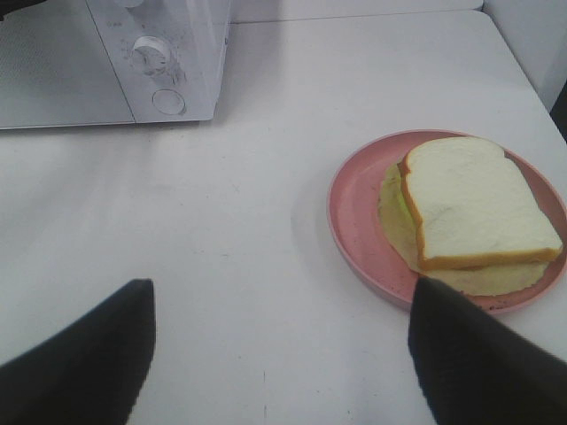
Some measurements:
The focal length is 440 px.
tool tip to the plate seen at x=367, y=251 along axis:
26 centimeters
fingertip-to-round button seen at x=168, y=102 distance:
42 centimeters
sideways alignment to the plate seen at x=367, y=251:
right 8 centimeters
